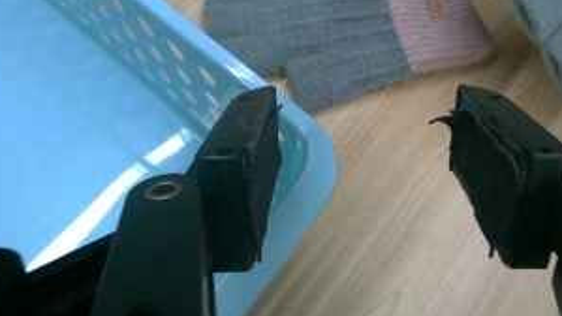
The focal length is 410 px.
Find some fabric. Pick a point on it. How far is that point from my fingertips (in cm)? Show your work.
Where the fingertips would meet: pixel (358, 108), depth ≈ 10.8 cm
Fabric: pixel (341, 19), depth ≈ 22.6 cm
Ahead = object depth − fingertip depth = 22.6 − 10.8 = 11.8 cm
Right of the fingertips ≈ -0.4 cm
Down from the fingertips ≈ -5.4 cm
Straight-line distance = √(ahead² + right² + down²) = √(11.8² + (-0.4)² + (-5.4)²) = 13.0 cm
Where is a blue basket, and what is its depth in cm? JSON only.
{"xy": [89, 83], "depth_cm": 20.3}
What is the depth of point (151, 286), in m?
0.054
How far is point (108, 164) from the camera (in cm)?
18.9
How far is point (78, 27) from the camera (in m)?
0.212
